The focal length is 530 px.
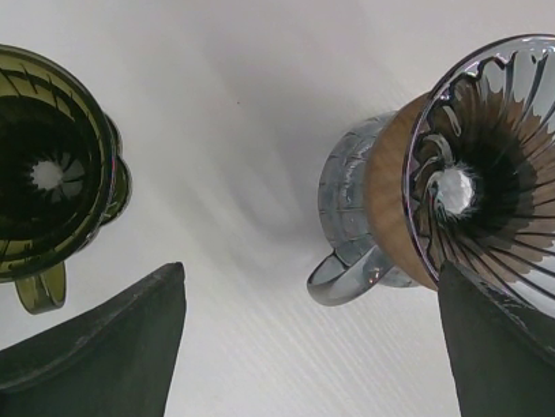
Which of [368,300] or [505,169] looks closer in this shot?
[505,169]

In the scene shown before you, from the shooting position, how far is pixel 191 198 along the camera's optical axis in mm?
332

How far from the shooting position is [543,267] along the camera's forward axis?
22.3 centimetres

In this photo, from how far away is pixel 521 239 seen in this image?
0.238 meters

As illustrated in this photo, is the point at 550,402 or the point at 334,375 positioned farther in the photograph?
the point at 334,375

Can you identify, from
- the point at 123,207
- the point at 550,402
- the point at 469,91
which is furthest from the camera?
the point at 123,207

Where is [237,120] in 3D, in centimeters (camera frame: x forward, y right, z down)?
(33.5, -2.4, -5.5)

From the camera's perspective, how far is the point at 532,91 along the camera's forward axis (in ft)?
0.679

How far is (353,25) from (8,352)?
30.4cm

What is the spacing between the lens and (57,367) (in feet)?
0.270

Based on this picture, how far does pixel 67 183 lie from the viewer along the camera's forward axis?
0.319 m

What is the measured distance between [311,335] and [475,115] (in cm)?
18.1

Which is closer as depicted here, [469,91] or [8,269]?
[469,91]

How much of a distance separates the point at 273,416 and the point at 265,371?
29 mm

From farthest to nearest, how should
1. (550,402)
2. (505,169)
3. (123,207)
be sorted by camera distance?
(123,207) → (505,169) → (550,402)

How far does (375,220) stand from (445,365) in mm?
162

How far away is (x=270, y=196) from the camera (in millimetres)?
337

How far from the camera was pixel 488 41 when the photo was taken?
0.352m

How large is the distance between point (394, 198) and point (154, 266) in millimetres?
162

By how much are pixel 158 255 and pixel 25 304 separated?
3.48 inches

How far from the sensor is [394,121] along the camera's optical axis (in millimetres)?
239

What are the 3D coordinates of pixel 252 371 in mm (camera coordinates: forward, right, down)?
(335, -15, 102)

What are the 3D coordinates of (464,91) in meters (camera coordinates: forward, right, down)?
(0.195, 0.070, -0.044)
